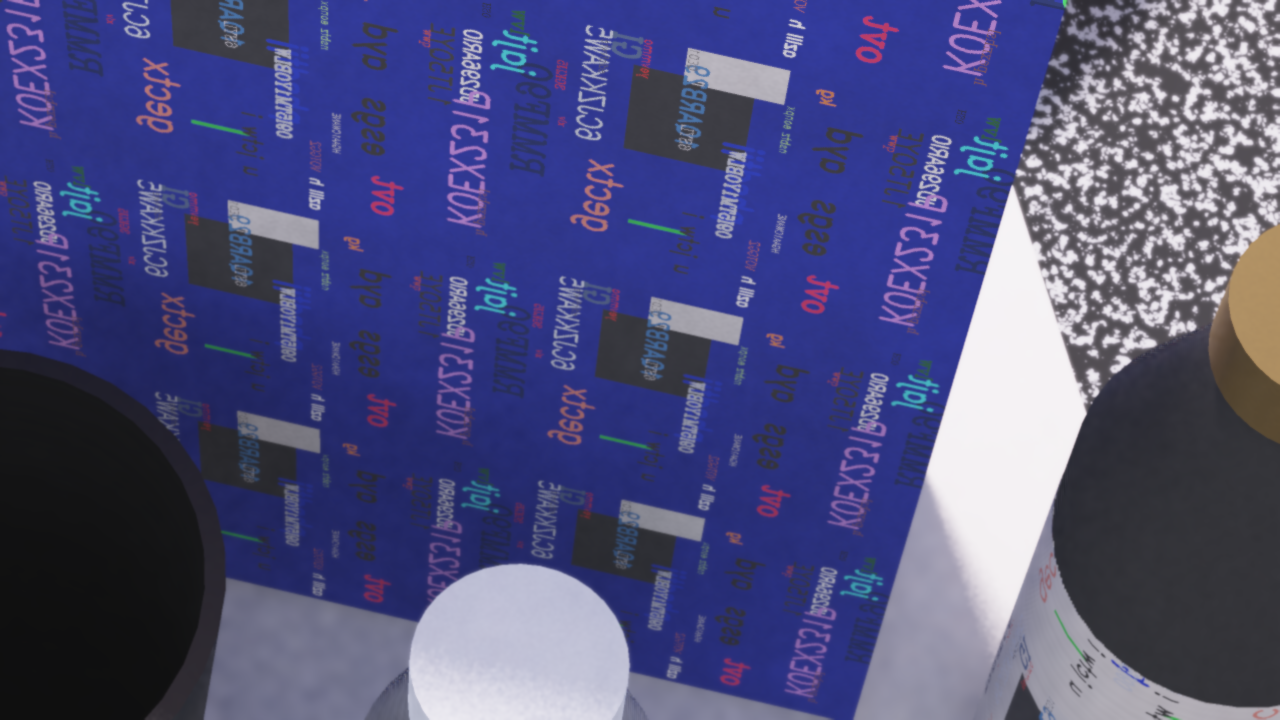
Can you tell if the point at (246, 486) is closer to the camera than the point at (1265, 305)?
Nope
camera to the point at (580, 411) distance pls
About 571 millimetres
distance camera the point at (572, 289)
About 541 millimetres
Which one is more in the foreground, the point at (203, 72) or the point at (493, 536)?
The point at (203, 72)
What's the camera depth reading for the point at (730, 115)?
About 493 millimetres
